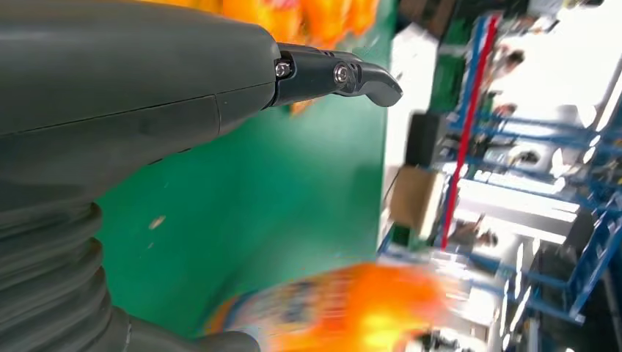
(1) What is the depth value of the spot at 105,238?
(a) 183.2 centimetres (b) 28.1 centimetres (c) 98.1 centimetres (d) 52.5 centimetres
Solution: b
